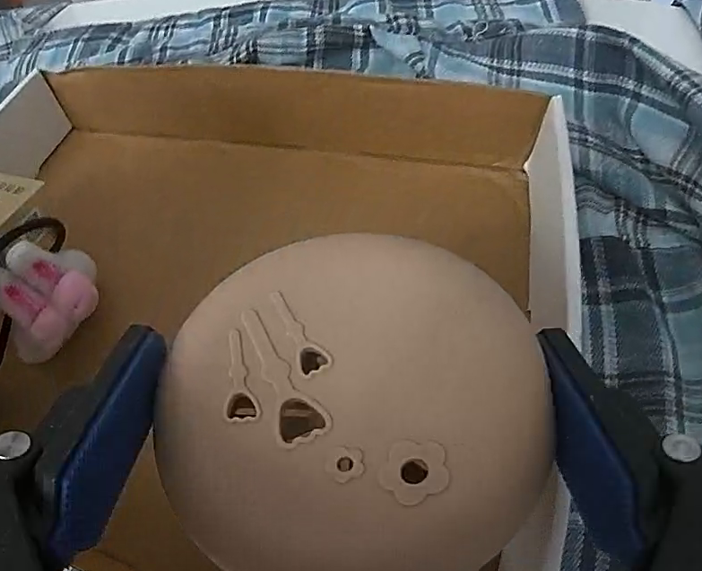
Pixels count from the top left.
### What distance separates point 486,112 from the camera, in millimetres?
I'd estimate 196 mm.

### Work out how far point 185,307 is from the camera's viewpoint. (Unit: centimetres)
It's roughly 19.4 cm from the lens.

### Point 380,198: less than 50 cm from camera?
Yes

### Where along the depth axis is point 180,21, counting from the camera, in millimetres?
Around 299 mm.

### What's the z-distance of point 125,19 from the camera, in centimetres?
Point 125,19 sits about 32.8 cm away.

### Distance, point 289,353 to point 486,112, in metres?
It comes to 0.136 m.

